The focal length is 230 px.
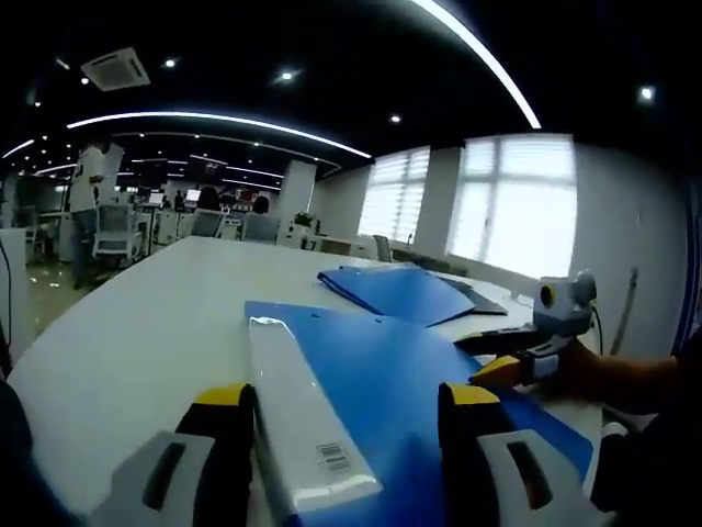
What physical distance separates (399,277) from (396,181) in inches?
159.62

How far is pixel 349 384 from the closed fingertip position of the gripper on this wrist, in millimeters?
45

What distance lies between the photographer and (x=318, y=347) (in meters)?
0.20

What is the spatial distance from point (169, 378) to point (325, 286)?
0.37 metres

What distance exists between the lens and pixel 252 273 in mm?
440

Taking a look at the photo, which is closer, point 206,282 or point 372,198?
point 206,282

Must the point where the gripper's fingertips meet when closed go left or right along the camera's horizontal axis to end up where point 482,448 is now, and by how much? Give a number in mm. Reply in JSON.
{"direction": "right", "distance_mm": 44}

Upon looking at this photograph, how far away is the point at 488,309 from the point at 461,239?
2.59 meters

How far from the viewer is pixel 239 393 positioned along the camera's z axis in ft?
0.28

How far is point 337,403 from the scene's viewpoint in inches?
5.33

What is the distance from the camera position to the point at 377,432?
114 mm

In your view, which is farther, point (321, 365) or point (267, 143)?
point (267, 143)

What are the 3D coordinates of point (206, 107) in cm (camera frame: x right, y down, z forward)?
(-250.3, -302.2, 264.6)

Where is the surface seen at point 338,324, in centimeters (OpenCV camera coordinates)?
(-1.2, 5.3, 26.6)

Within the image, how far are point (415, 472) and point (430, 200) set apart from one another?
3702 mm

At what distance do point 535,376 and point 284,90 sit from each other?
13.168 feet

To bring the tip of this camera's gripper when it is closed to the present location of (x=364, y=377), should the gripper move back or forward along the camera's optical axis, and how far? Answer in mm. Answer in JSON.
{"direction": "forward", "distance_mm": 49}

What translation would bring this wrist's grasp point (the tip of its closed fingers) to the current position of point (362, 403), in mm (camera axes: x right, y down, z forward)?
(12, 34, 16)

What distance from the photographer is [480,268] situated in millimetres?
2507

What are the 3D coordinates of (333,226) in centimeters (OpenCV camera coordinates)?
(-39.3, -137.1, 602.2)

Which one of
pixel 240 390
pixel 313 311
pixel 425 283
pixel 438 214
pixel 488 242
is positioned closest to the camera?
pixel 240 390

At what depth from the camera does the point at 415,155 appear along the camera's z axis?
3.66m

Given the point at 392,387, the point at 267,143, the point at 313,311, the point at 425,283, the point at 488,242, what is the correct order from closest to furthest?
the point at 392,387, the point at 313,311, the point at 425,283, the point at 488,242, the point at 267,143

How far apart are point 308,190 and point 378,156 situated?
6.956 feet

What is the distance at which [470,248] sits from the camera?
268.3 centimetres

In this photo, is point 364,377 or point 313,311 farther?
point 313,311

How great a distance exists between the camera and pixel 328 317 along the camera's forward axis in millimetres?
275
